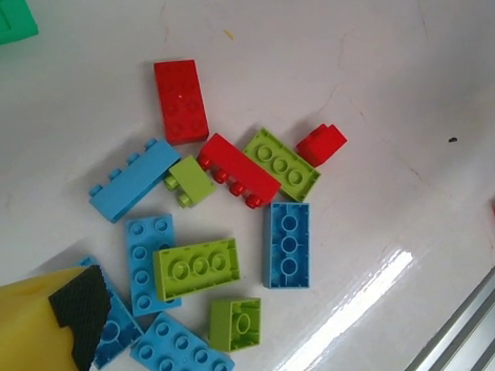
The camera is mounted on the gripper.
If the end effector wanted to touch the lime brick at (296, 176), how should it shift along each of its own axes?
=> left: 7 mm, then down: 109 mm, then forward: 225 mm
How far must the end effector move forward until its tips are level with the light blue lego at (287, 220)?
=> 194 mm
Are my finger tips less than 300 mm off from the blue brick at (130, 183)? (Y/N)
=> Y
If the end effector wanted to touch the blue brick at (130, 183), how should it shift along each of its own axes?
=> left: 119 mm, then down: 80 mm, then forward: 168 mm
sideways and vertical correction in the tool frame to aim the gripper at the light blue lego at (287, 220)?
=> left: 14 mm, then down: 131 mm
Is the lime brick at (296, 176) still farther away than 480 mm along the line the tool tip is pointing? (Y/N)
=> N
